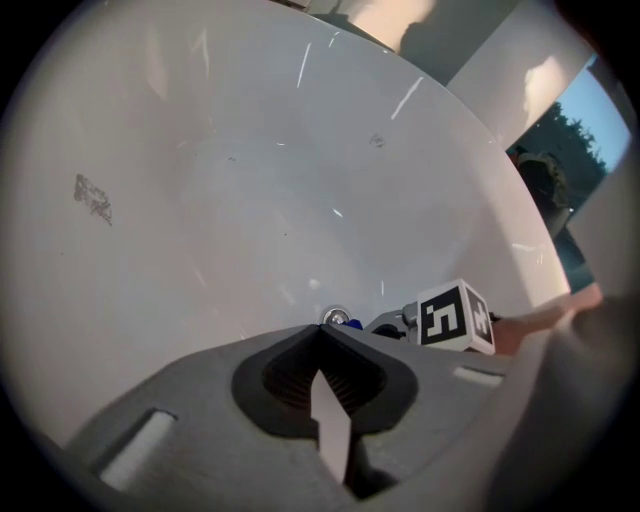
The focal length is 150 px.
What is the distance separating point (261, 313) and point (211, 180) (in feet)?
1.171

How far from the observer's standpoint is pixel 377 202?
353mm

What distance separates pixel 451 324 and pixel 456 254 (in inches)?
9.81

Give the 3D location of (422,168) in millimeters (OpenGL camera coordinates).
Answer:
(223, 190, -272)

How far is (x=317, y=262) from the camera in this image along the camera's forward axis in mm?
352

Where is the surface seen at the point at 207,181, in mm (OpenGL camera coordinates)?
(-294, 192, -321)

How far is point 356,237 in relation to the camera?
38.4cm

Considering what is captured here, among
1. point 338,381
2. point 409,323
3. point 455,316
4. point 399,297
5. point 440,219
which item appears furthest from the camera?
point 399,297

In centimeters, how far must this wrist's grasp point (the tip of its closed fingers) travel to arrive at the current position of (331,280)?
24.0

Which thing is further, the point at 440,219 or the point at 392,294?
the point at 392,294

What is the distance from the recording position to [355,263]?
375 millimetres

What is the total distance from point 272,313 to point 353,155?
425 millimetres

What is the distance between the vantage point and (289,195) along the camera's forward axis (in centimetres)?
38.2

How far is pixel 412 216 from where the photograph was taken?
31.4cm

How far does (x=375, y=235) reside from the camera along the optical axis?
1.210 ft

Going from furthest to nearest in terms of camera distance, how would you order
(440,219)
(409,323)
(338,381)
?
(440,219) > (409,323) > (338,381)

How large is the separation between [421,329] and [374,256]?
252 mm

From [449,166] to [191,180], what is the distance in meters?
0.608

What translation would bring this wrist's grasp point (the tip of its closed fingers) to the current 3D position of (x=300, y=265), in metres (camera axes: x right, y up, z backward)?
(-0.053, 0.030, -0.229)

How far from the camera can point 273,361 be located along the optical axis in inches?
2.56

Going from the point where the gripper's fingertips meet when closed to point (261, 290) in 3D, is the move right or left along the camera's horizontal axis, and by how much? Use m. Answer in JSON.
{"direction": "left", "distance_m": 0.130}

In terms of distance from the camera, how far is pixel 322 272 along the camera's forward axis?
349 mm

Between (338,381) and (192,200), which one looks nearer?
(338,381)

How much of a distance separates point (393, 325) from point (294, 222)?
30.0 cm

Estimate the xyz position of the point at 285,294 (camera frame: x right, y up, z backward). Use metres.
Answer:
(-0.074, -0.083, -0.311)

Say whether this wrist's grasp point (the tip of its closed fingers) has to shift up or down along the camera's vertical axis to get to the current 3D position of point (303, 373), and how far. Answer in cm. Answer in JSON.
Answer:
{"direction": "down", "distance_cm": 2.5}

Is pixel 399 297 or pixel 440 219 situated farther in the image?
pixel 399 297
